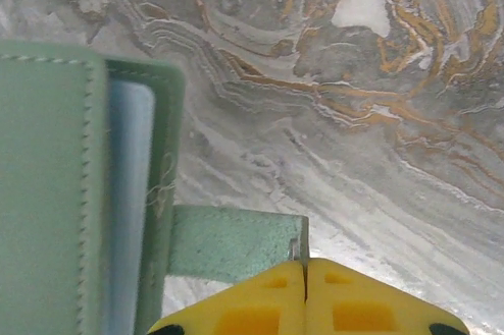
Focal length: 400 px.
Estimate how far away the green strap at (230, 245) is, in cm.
10.1
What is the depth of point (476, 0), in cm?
12.8
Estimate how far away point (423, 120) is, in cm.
13.8
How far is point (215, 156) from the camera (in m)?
0.17
